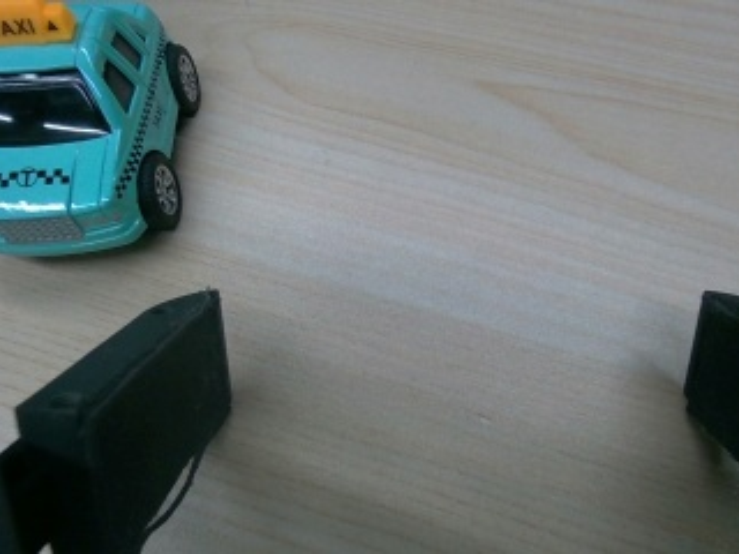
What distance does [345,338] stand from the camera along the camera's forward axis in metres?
0.106

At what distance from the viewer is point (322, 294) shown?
0.111 metres

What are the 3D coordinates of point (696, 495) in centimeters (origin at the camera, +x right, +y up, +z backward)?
(5.9, -4.0, -8.6)

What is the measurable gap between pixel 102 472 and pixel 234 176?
0.085m

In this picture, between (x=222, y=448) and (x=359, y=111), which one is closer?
(x=222, y=448)

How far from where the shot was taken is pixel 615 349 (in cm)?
10.0

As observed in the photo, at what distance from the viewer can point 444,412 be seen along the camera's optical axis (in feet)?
0.317

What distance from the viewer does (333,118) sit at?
13.5 centimetres

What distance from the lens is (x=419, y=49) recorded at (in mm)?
146

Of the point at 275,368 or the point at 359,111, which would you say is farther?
the point at 359,111

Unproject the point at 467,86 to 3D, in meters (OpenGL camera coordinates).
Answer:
(0.027, 0.053, -0.137)

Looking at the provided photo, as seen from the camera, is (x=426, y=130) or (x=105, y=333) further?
(x=426, y=130)

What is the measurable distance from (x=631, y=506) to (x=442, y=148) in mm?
90

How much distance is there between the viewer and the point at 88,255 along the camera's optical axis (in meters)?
0.120

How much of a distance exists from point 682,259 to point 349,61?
0.103 m

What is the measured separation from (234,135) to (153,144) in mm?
24

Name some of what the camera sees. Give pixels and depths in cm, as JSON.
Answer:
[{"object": "teal taxi", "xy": [56, 128], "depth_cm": 10.5}]

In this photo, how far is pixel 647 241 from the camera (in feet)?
0.363
